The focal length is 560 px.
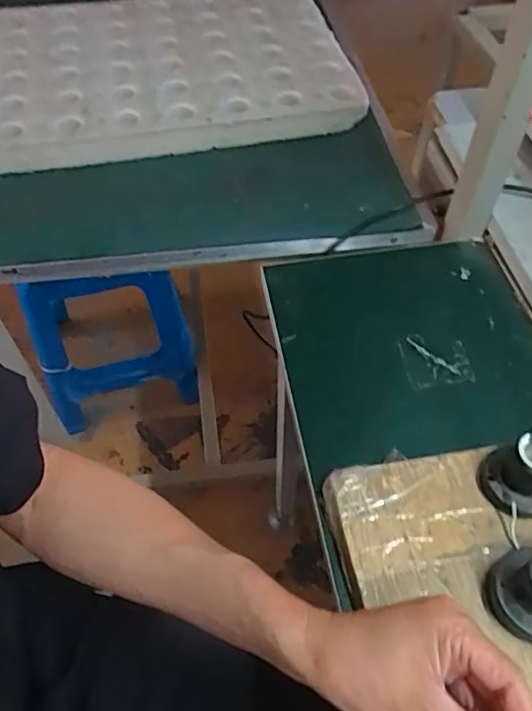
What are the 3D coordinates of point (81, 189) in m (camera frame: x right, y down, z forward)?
(-0.224, -0.200, 0.688)

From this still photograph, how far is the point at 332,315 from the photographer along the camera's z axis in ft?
1.82

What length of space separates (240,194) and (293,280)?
17.5 cm

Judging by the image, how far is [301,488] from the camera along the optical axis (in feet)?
3.68

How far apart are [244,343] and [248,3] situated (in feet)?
2.95

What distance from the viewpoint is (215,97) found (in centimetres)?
75.9

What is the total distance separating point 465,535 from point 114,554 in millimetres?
254

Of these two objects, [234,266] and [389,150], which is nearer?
[389,150]

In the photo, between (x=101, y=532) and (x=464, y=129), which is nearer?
(x=101, y=532)

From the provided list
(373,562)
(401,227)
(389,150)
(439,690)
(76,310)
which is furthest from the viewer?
(76,310)

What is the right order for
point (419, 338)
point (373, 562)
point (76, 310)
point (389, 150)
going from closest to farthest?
point (373, 562)
point (419, 338)
point (389, 150)
point (76, 310)

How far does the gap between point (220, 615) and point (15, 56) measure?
0.85 m

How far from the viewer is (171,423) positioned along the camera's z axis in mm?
1352

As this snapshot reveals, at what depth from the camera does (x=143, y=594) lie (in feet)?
1.25

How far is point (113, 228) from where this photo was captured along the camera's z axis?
0.68m

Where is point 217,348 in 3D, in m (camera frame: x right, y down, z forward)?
(-0.147, -0.019, 1.683)

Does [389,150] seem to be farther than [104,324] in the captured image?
No

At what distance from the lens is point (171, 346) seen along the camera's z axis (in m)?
1.32

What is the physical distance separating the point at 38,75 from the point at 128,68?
12.7 cm

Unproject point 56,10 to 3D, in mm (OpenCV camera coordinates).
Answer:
(-340, -558, 934)

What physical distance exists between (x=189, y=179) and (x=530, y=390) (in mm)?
456

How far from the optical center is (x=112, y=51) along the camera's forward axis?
33.08 inches

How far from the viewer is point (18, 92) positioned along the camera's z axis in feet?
2.56
